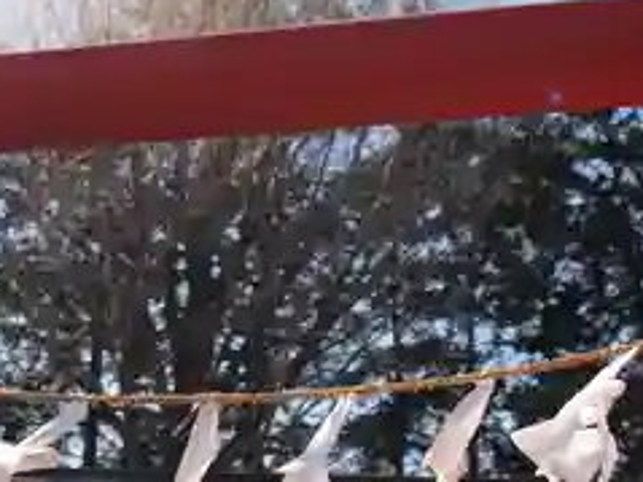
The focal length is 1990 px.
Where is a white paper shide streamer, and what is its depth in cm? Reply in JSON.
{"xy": [458, 434], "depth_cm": 440.8}
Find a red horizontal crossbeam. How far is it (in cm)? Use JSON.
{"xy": [243, 79], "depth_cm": 477.8}
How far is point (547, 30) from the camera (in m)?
4.610
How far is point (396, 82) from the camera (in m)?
4.693
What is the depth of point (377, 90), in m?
4.711
